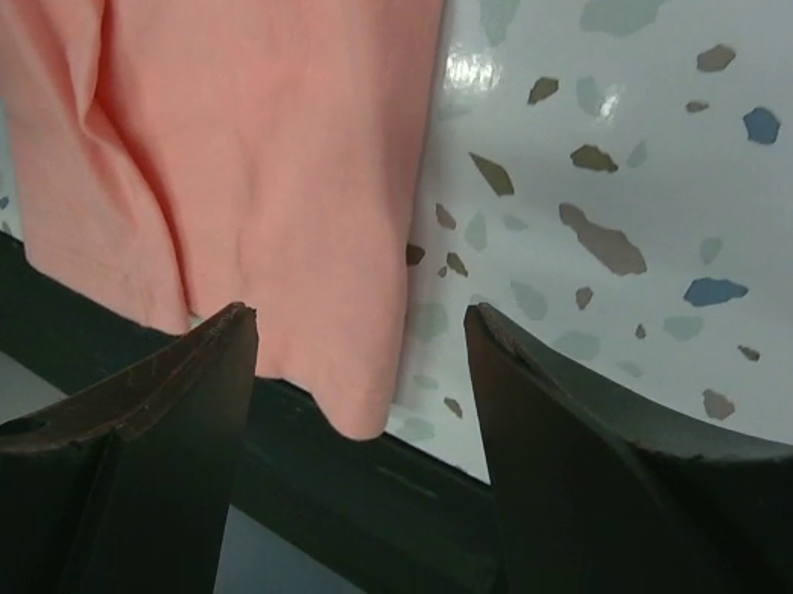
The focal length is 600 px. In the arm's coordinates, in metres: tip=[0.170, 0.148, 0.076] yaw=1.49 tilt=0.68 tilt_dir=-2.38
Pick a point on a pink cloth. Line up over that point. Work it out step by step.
Pink cloth: pixel (205, 38)
Spot straight below the gripper: (466, 216)
Offset right in the image ~ -0.109 m
Offset up in the image ~ 0.051 m
Image right, in the arm's axes = (cos(yaw), sin(yaw)) = (cos(1.49), sin(1.49)) = (0.081, 0.997)
Image up, in the arm's axes = (-sin(yaw), cos(yaw)) = (-0.997, 0.081)
Move = offset right * image right + offset up * image up = -0.109 * (0.081, 0.997) + 0.051 * (-0.997, 0.081) = (-0.060, -0.105) m
Target = tip + move = (0.170, 0.148) + (-0.060, -0.105) = (0.110, 0.043) m
Distance to move = sqrt((-0.060)**2 + (-0.105)**2) = 0.121 m
Lined up before the move (within 0.02 m)? 0.121 >= 0.02, so no
